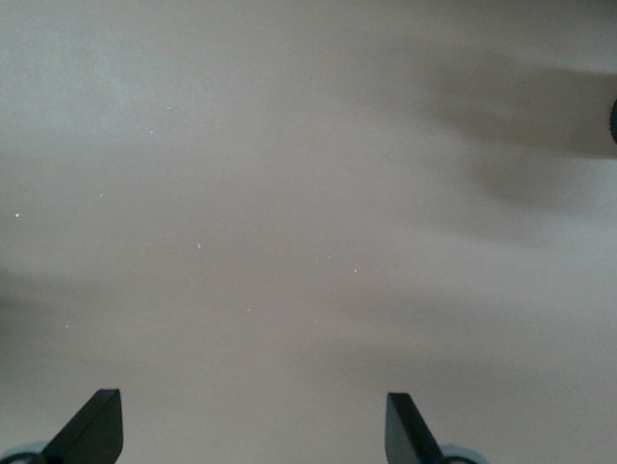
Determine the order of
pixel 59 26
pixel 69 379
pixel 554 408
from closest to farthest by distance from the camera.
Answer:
pixel 59 26 → pixel 69 379 → pixel 554 408

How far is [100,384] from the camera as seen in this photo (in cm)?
55.7

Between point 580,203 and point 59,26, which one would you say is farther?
point 580,203

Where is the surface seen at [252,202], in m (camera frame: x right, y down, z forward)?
(-0.068, -0.035, 0.537)

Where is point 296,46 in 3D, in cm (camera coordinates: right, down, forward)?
(-1.5, -21.2, 51.6)

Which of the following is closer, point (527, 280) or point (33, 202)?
point (33, 202)

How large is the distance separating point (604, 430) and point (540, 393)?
4.08 inches

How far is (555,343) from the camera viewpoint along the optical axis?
0.581 m

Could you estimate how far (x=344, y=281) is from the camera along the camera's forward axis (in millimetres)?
556

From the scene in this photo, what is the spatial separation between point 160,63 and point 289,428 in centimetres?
47.5

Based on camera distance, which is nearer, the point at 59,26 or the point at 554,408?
the point at 59,26

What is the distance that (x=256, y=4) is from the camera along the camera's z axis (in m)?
0.507

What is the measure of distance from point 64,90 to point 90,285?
23.1cm

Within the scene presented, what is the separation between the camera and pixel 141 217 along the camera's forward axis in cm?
53.2

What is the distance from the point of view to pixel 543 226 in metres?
0.560

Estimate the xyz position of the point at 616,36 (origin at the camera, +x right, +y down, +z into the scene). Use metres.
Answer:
(0.353, -0.224, 0.534)

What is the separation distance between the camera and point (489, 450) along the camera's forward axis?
59.7 cm

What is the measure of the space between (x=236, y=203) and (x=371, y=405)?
0.310 metres

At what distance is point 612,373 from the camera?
59.1cm

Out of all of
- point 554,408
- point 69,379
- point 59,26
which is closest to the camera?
point 59,26

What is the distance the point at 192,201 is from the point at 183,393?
9.68 inches

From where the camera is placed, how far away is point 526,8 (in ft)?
1.720

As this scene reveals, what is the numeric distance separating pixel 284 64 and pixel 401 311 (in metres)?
0.327
